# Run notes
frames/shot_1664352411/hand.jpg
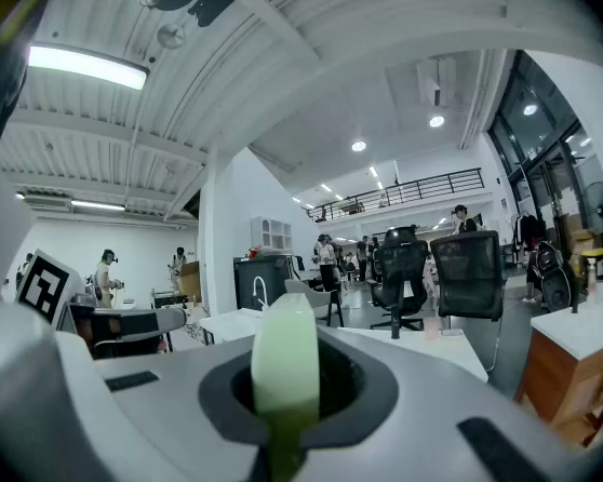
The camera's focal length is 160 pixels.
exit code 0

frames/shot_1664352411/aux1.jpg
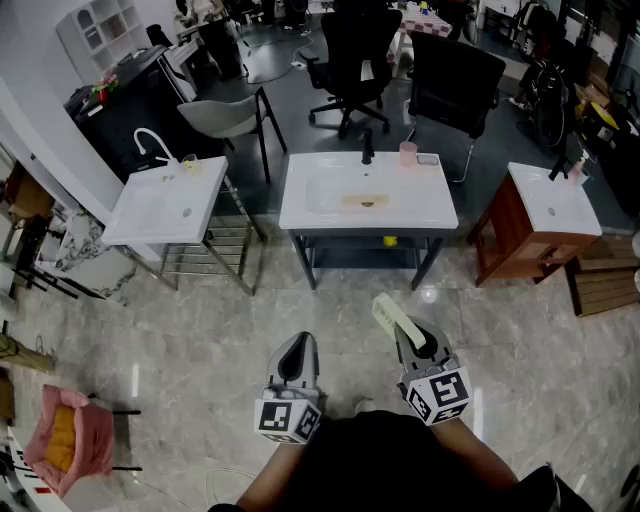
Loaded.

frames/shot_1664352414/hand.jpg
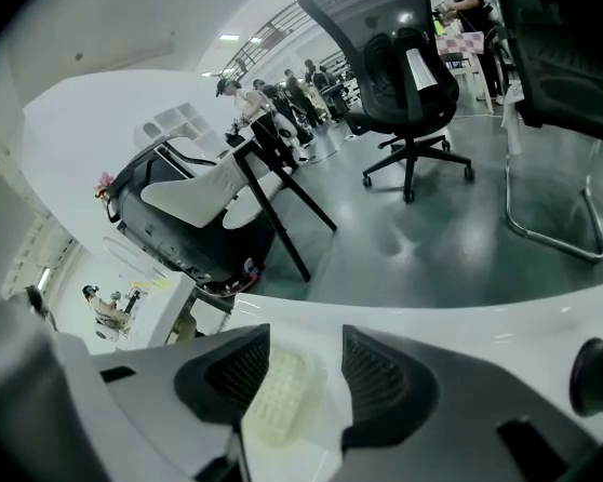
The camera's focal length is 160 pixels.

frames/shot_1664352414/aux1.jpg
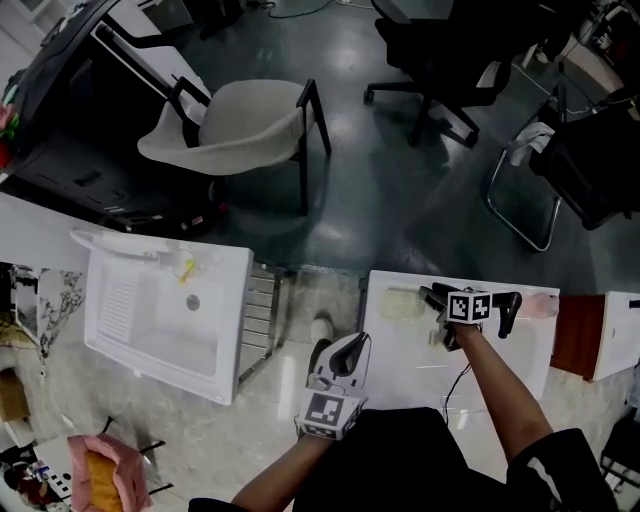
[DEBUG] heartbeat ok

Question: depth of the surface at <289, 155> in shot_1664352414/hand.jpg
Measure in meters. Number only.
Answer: 2.19

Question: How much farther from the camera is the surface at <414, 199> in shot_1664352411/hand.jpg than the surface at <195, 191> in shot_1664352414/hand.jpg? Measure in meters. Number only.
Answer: 4.74

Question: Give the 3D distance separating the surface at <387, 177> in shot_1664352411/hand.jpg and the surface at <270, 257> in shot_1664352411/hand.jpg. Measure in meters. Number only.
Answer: 6.67

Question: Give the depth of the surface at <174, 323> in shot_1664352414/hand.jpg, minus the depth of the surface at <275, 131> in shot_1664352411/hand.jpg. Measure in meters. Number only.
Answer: -4.84

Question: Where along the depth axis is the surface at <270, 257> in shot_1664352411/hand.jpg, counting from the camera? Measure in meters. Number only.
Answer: 1.68

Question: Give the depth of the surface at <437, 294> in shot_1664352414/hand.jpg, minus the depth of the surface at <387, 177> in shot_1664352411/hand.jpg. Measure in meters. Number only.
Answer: -5.76

